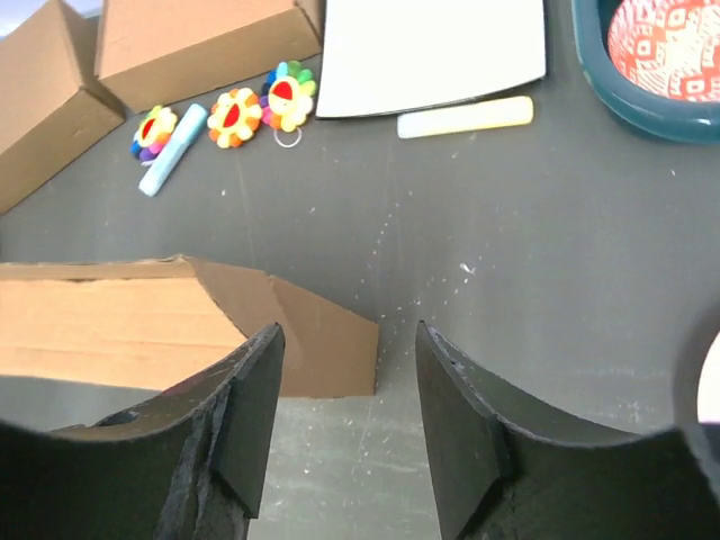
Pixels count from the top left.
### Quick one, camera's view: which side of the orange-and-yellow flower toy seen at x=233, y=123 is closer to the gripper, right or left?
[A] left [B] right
B

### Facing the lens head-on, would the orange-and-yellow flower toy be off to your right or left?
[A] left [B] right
B

